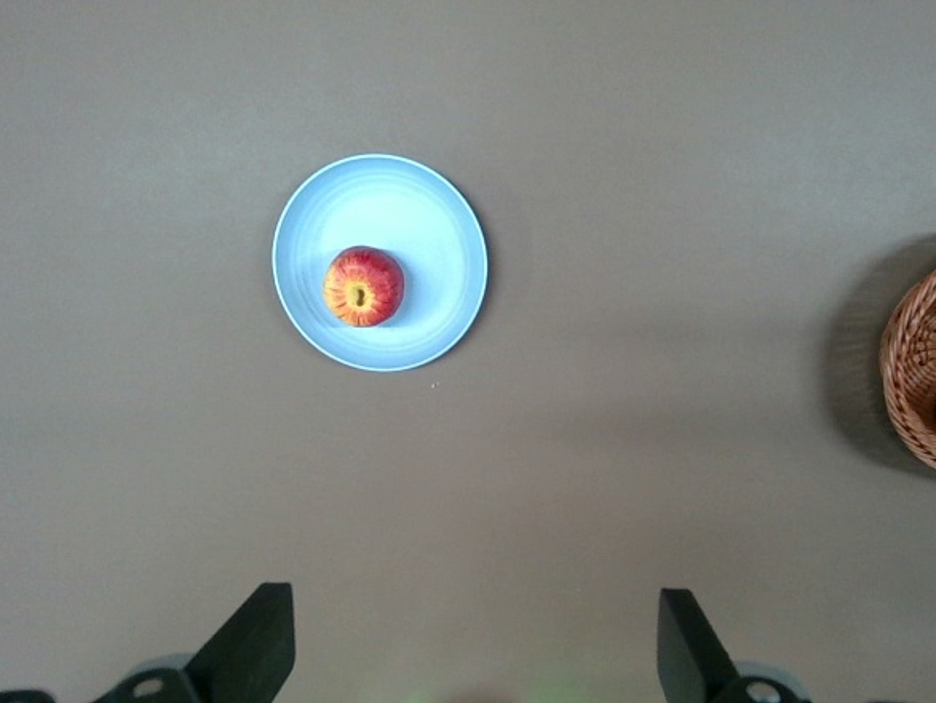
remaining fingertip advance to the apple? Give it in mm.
About 382mm
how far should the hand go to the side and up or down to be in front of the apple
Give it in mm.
Left: 122mm / up: 119mm
